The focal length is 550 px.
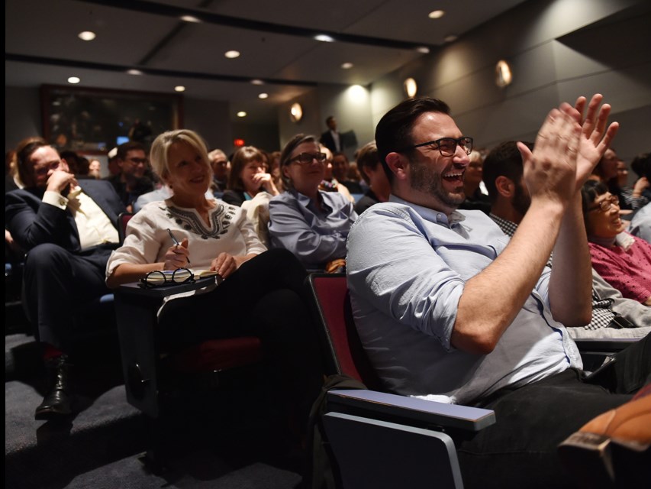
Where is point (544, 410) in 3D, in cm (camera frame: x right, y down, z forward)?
(38, 29, 94)

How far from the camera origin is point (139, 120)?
922 cm

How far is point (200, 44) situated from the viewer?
741cm

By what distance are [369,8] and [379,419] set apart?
653 cm

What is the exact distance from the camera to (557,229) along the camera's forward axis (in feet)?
3.61

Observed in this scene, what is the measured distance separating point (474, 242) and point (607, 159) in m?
3.53

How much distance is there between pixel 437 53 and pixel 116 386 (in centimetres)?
732

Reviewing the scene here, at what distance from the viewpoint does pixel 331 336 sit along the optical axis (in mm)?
1211

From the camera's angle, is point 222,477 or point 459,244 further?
point 222,477

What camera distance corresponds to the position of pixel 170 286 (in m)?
1.78

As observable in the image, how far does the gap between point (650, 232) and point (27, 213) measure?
3257 millimetres

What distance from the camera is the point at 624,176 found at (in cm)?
513

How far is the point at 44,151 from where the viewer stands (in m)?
2.81

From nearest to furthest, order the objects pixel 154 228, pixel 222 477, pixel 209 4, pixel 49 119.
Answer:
pixel 222 477 → pixel 154 228 → pixel 209 4 → pixel 49 119

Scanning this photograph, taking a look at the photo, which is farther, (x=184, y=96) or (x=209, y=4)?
(x=184, y=96)

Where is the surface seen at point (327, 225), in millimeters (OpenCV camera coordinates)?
(12, -94, 2770)

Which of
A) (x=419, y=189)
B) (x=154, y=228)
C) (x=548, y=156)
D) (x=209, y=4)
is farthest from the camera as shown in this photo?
(x=209, y=4)

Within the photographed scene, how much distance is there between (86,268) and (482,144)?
6.63m

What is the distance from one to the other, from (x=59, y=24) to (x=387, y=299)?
22.1 feet

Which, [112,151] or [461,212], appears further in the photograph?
[112,151]

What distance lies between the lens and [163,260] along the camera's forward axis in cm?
222

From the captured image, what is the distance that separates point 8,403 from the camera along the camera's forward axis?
2362mm

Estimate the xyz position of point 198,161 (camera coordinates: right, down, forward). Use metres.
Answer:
(-0.55, -0.36, 2.40)
